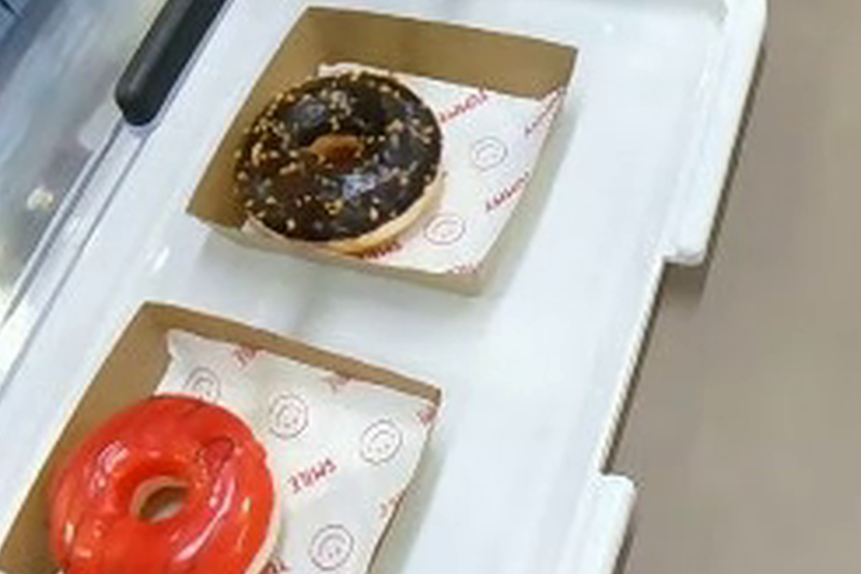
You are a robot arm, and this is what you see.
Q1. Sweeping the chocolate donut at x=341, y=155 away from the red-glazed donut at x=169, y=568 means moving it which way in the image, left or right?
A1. right

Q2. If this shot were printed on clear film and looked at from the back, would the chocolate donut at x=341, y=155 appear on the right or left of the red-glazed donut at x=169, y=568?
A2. left

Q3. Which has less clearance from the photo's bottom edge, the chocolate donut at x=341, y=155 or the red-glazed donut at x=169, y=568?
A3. the red-glazed donut

